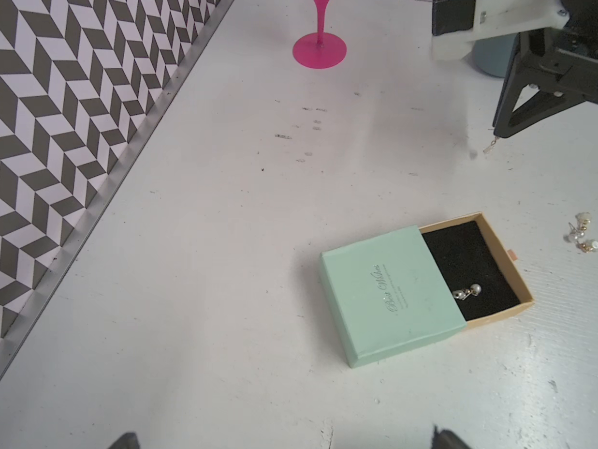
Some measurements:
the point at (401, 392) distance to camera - 26.7 cm
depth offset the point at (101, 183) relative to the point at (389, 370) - 9.2 cm
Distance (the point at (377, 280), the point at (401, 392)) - 8.5 cm
